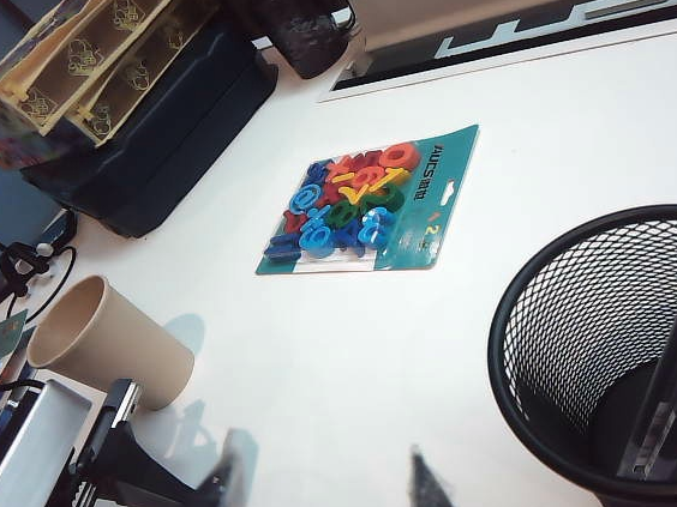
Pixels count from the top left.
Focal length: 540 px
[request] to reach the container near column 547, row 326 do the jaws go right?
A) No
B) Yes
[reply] B
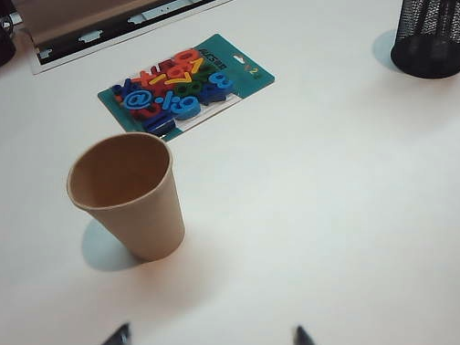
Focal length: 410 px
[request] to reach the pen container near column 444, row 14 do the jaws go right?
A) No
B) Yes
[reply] B
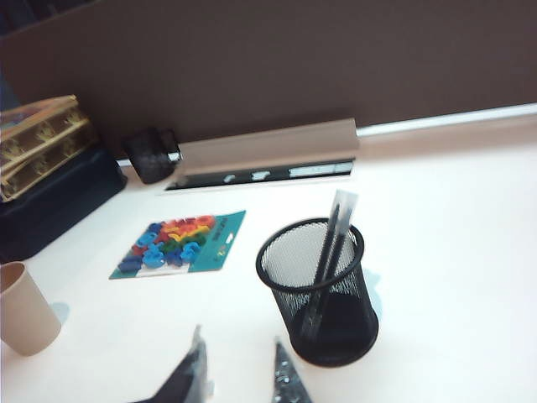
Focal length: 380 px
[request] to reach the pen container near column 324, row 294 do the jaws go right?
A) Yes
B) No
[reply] A
